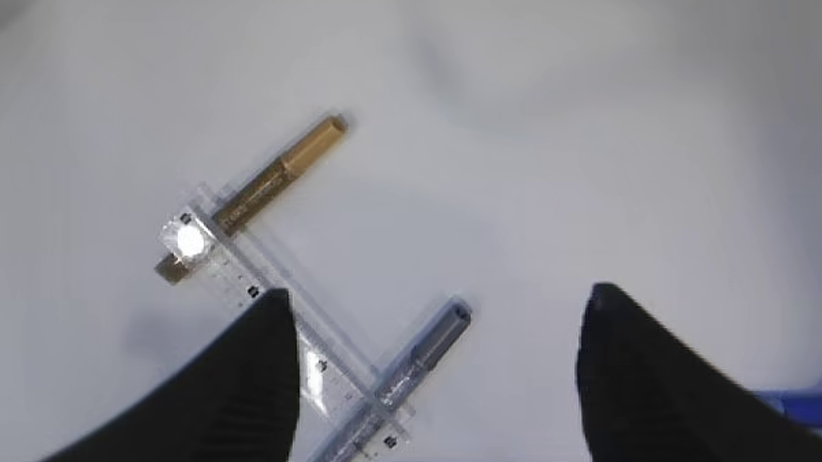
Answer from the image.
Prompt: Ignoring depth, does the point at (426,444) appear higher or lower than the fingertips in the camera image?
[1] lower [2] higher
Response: 1

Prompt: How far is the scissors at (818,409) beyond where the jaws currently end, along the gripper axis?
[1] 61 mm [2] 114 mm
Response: 2

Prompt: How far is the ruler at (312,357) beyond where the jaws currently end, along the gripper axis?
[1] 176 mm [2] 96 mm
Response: 1

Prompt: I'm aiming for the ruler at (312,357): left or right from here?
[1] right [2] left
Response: 2

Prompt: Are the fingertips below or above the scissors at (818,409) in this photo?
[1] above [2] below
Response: 1

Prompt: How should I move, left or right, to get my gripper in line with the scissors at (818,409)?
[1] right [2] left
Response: 1

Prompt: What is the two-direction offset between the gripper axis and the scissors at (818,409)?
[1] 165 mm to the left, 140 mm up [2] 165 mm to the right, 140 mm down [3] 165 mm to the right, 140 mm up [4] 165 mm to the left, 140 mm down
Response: 2

